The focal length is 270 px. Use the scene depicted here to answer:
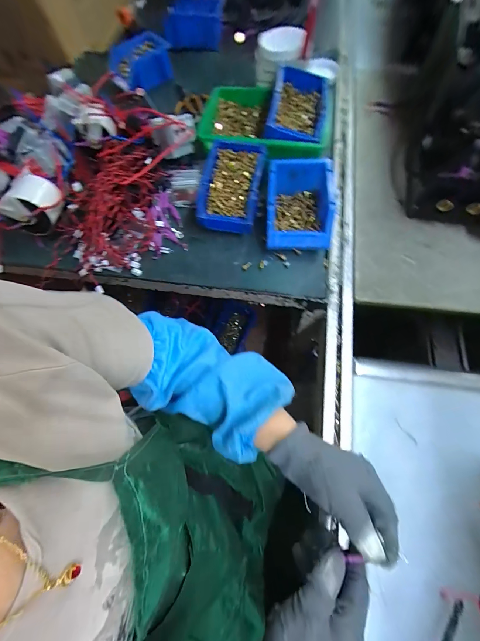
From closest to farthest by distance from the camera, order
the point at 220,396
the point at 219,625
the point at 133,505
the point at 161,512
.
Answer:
1. the point at 133,505
2. the point at 161,512
3. the point at 220,396
4. the point at 219,625

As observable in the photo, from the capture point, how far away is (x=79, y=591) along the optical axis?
174 millimetres

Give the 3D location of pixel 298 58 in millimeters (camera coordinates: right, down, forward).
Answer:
(121, -542, 562)

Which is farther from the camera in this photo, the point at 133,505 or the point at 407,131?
the point at 407,131

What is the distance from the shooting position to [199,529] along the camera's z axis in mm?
375

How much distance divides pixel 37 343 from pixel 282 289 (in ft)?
1.163

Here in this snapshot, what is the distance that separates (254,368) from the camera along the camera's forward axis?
1.104 feet

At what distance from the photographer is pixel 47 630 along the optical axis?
0.514 feet

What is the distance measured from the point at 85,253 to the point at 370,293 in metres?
0.507

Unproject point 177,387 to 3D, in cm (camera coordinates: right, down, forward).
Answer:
(-7.3, 7.8, 31.7)

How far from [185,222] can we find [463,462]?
0.576 m

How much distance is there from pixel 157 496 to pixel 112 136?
2.091ft

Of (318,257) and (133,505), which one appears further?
(318,257)

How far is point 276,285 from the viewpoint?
0.462 metres

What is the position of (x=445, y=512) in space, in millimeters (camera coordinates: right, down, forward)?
(254, 238, 337)

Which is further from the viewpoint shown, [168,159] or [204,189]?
[168,159]

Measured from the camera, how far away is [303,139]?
49.5cm

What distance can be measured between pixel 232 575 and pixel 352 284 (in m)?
0.495

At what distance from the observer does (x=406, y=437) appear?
0.380 m

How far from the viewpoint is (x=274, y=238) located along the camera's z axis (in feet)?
1.531

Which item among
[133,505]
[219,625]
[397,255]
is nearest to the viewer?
[133,505]

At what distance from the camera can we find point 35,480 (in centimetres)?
15.4

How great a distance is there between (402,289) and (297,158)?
29.3 cm
